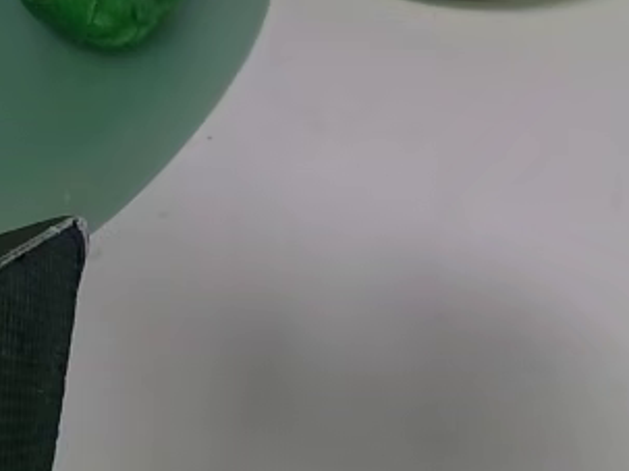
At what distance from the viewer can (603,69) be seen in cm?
28.2

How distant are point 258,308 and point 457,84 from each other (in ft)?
0.364

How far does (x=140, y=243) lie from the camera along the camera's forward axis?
21.4cm

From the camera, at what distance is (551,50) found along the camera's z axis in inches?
11.25

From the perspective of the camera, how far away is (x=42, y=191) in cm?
22.0

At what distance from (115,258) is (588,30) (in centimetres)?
19.1

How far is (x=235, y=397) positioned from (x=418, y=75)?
0.131 m

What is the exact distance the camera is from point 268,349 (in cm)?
19.8

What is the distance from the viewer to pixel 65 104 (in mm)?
240

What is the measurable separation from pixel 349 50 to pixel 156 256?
10.4cm

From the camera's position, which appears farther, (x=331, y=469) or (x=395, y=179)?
(x=395, y=179)

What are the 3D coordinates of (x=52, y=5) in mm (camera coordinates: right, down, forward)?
(-77, -68, 237)

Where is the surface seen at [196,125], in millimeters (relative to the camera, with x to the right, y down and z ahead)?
(-35, -33, 243)

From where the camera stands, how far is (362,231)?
8.88 inches

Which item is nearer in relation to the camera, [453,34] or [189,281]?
[189,281]

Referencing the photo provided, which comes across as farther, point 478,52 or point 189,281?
point 478,52

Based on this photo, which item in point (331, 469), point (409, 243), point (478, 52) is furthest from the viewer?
point (478, 52)

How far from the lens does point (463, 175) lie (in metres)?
0.243

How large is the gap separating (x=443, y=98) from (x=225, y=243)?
92 mm

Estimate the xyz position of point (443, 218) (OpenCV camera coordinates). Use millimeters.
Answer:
(36, -5, 231)

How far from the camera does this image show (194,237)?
0.218 m

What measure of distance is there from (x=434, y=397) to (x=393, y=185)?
2.82 inches

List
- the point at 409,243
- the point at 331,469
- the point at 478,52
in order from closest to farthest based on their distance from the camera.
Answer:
the point at 331,469, the point at 409,243, the point at 478,52
